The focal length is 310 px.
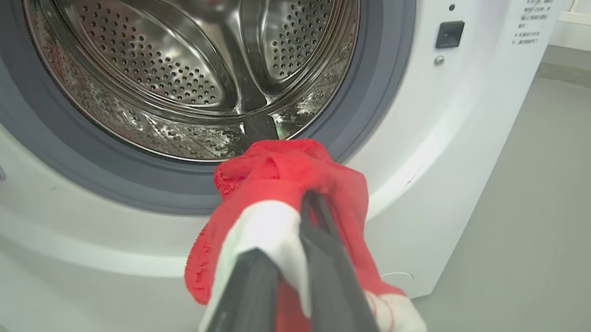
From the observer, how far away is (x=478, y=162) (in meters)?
0.349

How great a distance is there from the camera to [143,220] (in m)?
0.323

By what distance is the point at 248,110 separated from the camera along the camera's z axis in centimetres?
69.0

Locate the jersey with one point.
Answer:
(284, 184)

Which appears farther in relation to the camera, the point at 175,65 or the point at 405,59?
the point at 175,65

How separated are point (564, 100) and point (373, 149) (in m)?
1.272

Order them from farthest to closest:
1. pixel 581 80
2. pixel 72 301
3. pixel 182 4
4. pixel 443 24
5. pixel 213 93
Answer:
pixel 581 80
pixel 213 93
pixel 182 4
pixel 72 301
pixel 443 24

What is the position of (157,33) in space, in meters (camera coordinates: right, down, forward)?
(-0.258, -0.247, 0.574)

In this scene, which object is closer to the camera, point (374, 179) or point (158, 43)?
point (374, 179)

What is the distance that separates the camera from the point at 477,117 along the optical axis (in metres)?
0.305

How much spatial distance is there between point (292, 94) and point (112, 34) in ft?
1.176

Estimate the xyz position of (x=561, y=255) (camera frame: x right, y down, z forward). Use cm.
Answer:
(56.1, 18.9, 62.3)

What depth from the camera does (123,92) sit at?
0.590m

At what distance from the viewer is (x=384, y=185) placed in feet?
1.185

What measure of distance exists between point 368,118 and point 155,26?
470 mm

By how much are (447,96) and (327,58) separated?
382mm

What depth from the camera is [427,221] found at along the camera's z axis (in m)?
0.401

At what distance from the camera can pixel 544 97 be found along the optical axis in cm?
117.7
